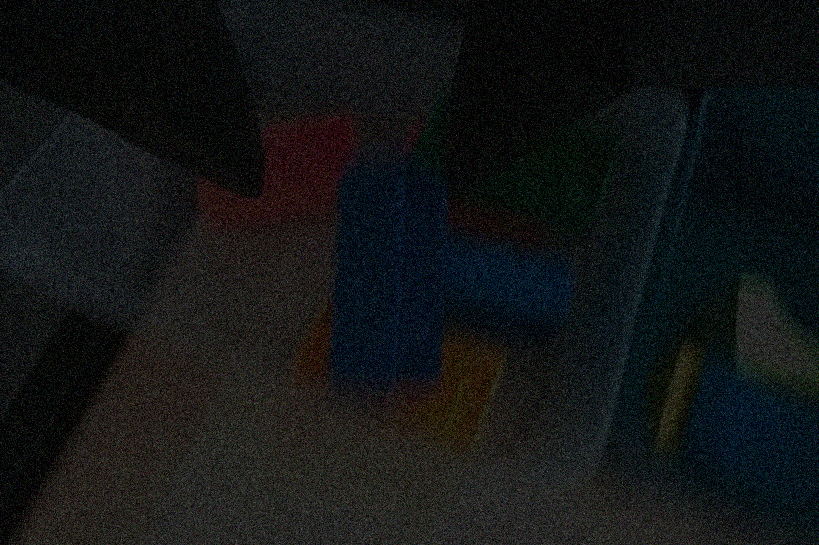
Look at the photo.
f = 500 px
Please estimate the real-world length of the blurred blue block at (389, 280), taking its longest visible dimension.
around 0.059 meters
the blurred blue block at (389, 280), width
Approximately 0.030 meters.
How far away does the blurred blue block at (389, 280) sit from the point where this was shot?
It's roughly 0.126 meters from the lens.
